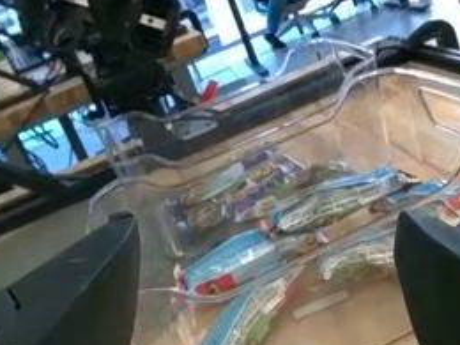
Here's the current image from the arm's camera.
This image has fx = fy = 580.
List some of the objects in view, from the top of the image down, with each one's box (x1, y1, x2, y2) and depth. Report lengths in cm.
snack bar wrapper: [182, 150, 274, 207]; 59.5 cm
snack bar wrapper: [232, 161, 354, 223]; 52.3 cm
snack bar wrapper: [175, 230, 324, 295]; 41.6 cm

